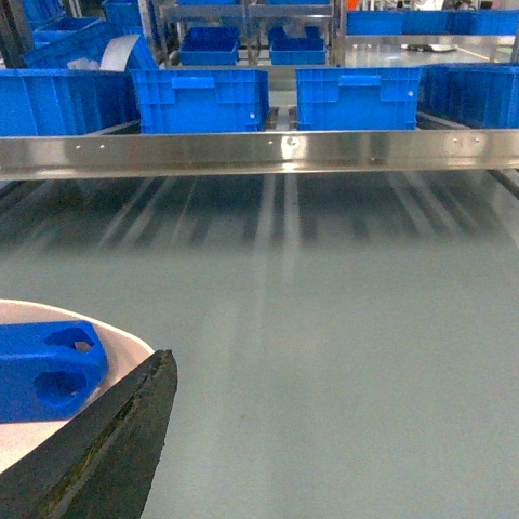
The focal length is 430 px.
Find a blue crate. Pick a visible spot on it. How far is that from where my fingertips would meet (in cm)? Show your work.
Where the fingertips would meet: at (347, 367), depth: about 10.1 cm
Blue crate: at (337, 97), depth: about 109.8 cm
Forward = object depth - fingertip depth = 109.8 - 10.1 = 99.7 cm
Right of the fingertips: about 6.4 cm
Down from the fingertips: about -45.9 cm
Total distance = sqrt(forward^2 + right^2 + down^2) = sqrt(99.7^2 + 6.4^2 + (-45.9)^2) = 109.9 cm
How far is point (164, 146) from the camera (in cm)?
105.4
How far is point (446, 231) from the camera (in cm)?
140.0
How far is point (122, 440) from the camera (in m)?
0.076
